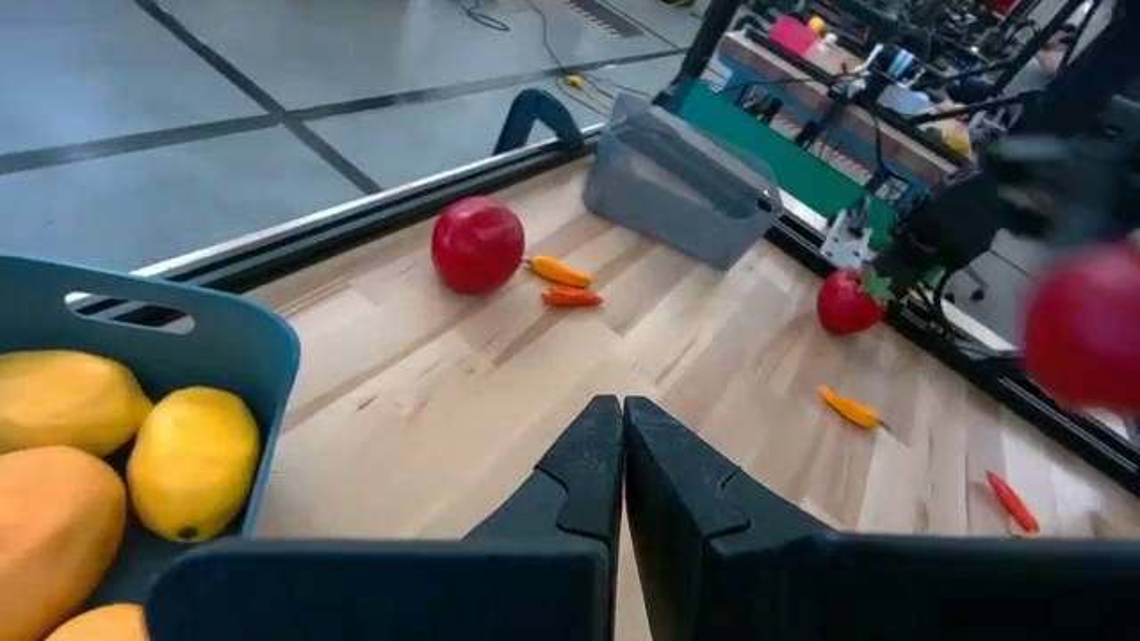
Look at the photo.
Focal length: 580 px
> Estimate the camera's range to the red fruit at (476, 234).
It's 15.9 inches away.
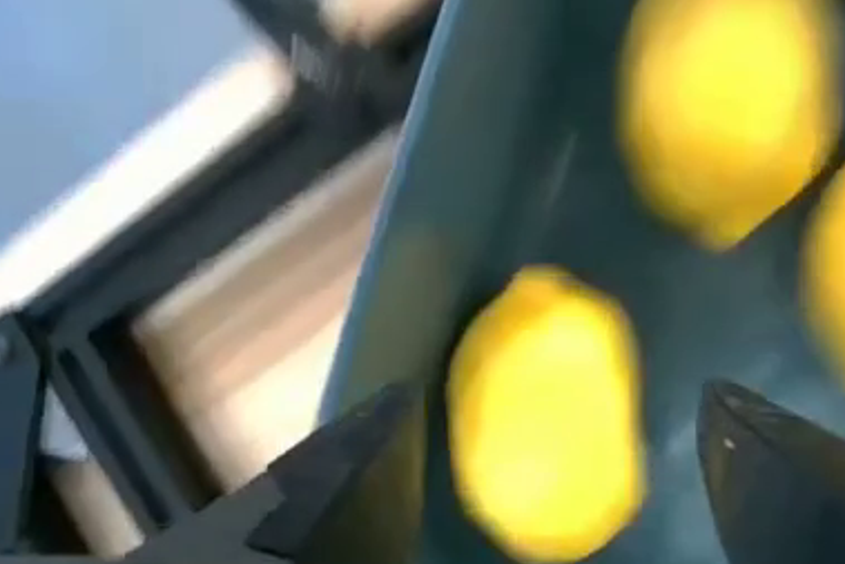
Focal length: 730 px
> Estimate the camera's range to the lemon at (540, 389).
It's 6.5 inches away.
